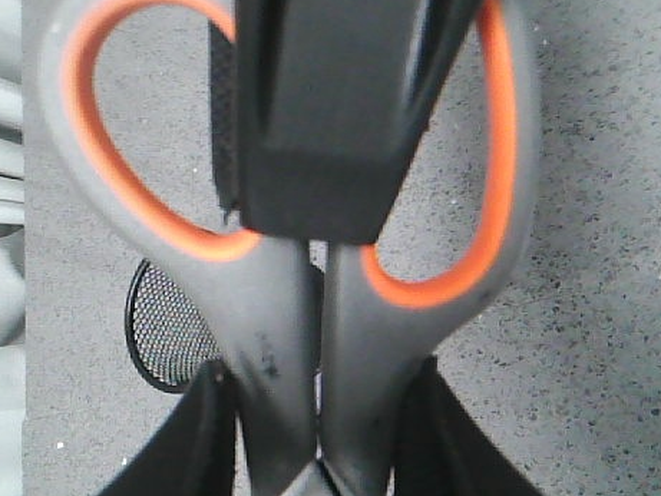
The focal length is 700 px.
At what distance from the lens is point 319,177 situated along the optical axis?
3.62 inches

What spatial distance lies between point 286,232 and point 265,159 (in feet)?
0.04

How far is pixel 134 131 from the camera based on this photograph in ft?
1.89

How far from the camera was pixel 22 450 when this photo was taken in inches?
23.12

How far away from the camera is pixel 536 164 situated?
9.9 centimetres

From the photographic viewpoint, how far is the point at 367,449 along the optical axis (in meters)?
0.11

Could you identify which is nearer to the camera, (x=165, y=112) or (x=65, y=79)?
(x=65, y=79)

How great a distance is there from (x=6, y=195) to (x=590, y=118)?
20.28 inches

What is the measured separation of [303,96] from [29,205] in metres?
0.61

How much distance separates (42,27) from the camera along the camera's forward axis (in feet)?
2.21

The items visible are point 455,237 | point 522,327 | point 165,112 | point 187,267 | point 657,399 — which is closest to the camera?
point 187,267

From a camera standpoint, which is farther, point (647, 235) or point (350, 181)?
point (647, 235)

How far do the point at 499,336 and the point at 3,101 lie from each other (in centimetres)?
54.3

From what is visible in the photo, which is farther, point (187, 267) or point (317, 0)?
point (187, 267)

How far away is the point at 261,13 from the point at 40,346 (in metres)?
0.57

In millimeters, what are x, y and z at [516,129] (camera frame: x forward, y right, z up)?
(95, 25, 16)

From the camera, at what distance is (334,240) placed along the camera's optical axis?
10.0cm

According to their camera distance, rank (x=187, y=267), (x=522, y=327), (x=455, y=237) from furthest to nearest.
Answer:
(x=455, y=237)
(x=522, y=327)
(x=187, y=267)

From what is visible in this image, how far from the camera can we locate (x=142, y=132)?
1.869ft

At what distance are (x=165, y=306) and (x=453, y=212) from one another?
0.17 meters

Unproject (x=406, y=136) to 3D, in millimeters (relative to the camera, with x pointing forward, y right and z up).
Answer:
(88, 9, 14)

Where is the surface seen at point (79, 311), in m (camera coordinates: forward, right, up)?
(0.575, -0.203, -0.051)

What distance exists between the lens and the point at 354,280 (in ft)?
0.34
